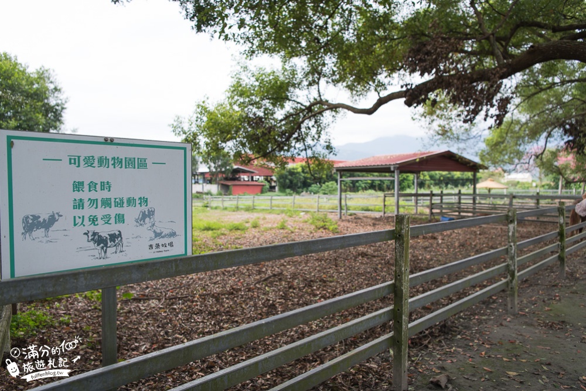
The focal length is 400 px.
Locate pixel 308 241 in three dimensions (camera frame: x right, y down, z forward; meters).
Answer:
(0.10, 0.29, 2.49)

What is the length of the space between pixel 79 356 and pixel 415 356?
313 centimetres

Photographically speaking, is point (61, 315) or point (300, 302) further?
point (300, 302)

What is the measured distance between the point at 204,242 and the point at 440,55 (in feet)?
22.8

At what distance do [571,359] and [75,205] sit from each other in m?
4.07

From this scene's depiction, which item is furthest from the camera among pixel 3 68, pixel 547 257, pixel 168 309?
pixel 547 257

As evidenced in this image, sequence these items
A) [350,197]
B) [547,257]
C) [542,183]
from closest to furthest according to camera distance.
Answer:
[547,257], [350,197], [542,183]

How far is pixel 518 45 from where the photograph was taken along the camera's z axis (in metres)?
10.2

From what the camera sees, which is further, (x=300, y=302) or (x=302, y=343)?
(x=300, y=302)

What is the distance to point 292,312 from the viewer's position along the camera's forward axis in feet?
7.93

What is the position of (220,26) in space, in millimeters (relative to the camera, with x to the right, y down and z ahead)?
(-1377, -3185, 7594)

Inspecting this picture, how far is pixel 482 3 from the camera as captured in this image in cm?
879

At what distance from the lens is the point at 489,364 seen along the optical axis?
11.4ft

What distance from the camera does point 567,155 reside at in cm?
1359

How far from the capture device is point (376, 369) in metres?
3.64

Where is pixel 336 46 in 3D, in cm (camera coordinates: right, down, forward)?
(103, -357, 965)

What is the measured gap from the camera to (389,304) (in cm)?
560

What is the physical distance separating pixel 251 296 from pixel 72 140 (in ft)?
14.8

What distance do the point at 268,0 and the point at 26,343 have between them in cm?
652

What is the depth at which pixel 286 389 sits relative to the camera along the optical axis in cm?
235

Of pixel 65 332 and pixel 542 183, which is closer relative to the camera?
pixel 65 332

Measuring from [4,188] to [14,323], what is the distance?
305 cm

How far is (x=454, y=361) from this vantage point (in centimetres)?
358
